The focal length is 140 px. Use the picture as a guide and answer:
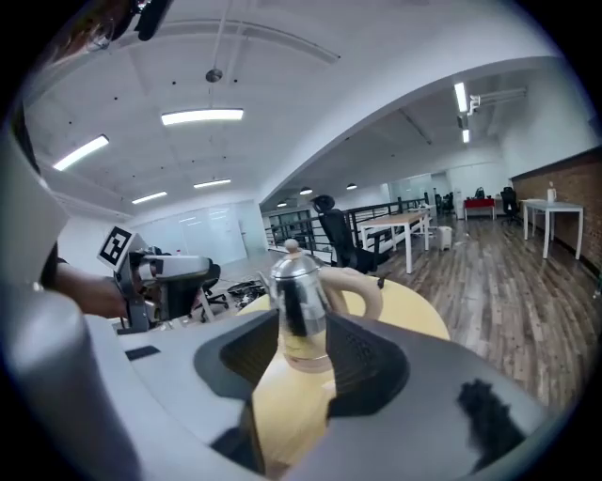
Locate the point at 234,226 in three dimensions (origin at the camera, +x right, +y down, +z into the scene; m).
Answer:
(-2.690, -0.523, 5.283)

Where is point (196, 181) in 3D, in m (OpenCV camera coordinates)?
(-4.007, -2.196, 4.385)

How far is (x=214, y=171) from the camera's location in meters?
4.591

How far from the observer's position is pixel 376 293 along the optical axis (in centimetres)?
18.6

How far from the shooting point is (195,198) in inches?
176.69

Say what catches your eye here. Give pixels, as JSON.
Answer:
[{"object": "kettle", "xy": [298, 301]}]

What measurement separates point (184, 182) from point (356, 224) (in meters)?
5.932

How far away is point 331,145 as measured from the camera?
2.112 m

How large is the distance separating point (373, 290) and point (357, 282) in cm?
2.7

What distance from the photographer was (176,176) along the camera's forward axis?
387.4cm

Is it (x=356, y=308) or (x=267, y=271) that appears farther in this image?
(x=267, y=271)

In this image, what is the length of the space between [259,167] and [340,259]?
17.520 ft

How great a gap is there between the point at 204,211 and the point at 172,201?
132.1 centimetres

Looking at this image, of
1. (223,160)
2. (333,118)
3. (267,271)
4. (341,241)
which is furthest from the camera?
(223,160)

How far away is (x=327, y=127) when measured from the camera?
6.500 ft

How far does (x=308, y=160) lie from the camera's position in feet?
8.636

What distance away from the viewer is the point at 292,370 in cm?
22.8

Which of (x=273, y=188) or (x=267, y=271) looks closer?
(x=267, y=271)
